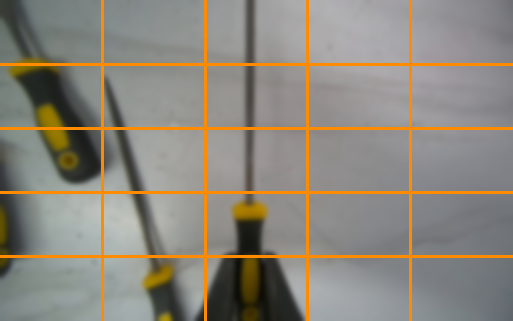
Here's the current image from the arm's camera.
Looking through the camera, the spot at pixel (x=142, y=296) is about 12 cm away.
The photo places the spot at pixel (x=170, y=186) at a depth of 12 cm.
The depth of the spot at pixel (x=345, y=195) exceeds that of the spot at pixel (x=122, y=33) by 5 cm.
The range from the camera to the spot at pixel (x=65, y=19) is 10 cm.
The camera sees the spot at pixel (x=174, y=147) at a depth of 12 cm.
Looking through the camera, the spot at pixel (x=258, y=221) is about 8 cm away.
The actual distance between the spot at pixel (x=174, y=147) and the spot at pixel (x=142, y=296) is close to 9 cm.
